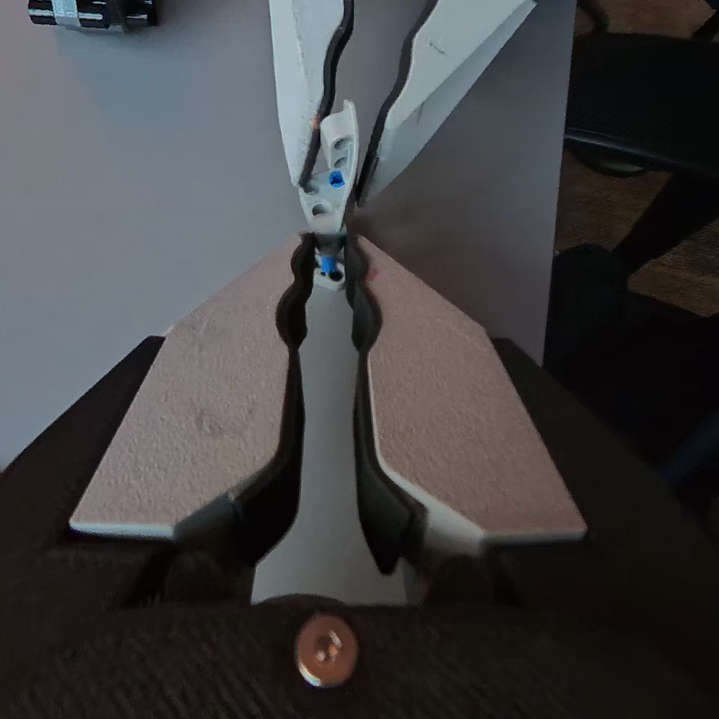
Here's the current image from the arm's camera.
Q: How far are pixel (216,384) and pixel (203,270) from each other? I need it in metres. Round it.
A: 0.10 m
Q: Which is more close to camera, pixel (253,600) or pixel (558,528)?
A: pixel (558,528)
Q: What's the camera's distance to pixel (203,270)? I need it in metres. Round it.
A: 0.17 m
Q: Need depth of pixel (216,384) from the camera. I need it in metres. Round it.
A: 0.09 m
Q: Depth of pixel (525,577) from the viewer? I need it in metres. Round it.
A: 0.07 m
Q: Can you tell how far pixel (579,141) is from the camera? I need it in metres. Round it.
A: 0.30 m
Q: What distance separates pixel (39,600) from the camera? I need it in metres. Round it.
A: 0.06 m
Q: Estimate, in the real 3D scene, the distance from pixel (579,141) to pixel (39,600). I need it in metres. Round it.
A: 0.33 m
